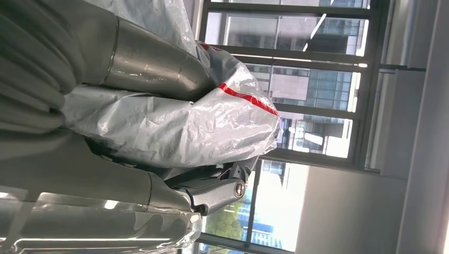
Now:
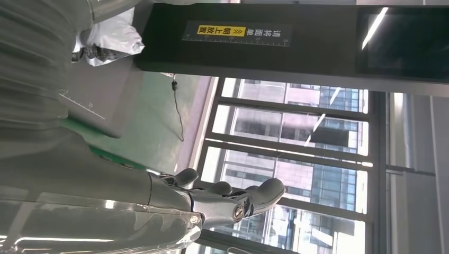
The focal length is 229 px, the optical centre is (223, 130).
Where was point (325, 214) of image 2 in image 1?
[318, 117]
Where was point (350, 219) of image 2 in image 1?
[340, 119]
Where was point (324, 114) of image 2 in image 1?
[324, 14]
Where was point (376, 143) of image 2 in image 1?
[374, 43]
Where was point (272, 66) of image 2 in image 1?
out of view
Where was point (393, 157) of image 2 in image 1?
[389, 56]
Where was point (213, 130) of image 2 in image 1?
[206, 42]
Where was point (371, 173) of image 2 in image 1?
[364, 74]
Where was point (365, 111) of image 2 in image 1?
[368, 7]
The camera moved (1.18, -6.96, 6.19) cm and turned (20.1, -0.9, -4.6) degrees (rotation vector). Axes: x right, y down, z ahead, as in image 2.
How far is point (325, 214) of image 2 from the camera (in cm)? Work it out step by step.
In image 1: (318, 117)
Lens distortion: small
With the camera's turn undone = (318, 117) rotated by (-20.1, 0.9, 4.6) degrees = (325, 208)
Parallax in y = 208 - 214 = -6 px, too small to triangulate
Depth by eye ≈ 234.6 cm
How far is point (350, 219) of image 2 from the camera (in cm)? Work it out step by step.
In image 1: (340, 119)
Lens distortion: small
With the camera's turn undone = (340, 119) rotated by (-20.1, 0.9, 4.6) degrees = (348, 212)
Parallax in y = 212 - 219 = -7 px, too small to triangulate
Depth by eye ≈ 227.1 cm
